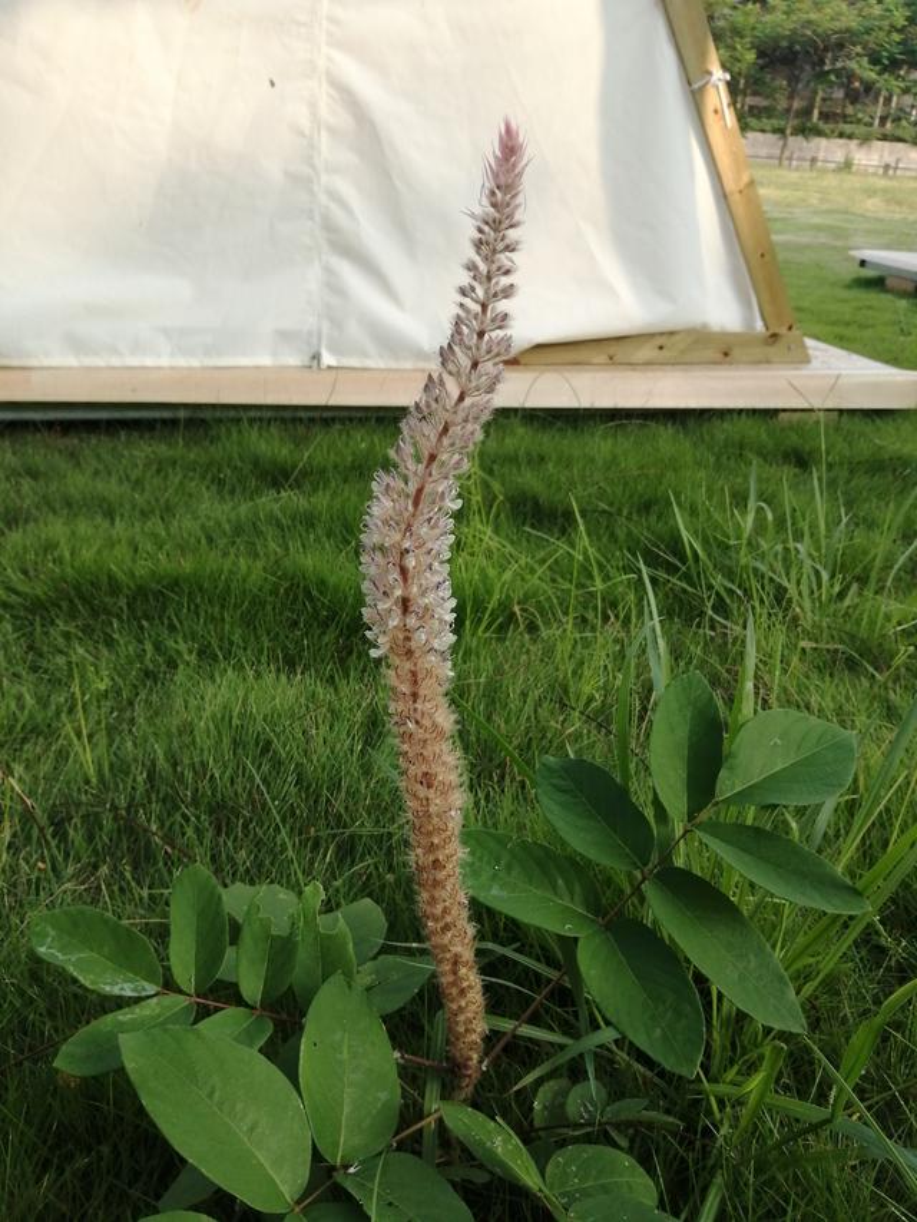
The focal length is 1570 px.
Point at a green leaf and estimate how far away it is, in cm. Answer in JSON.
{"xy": [224, 1112], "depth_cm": 55.6}
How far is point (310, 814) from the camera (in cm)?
79.4
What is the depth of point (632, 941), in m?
0.60
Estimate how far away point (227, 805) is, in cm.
80.5
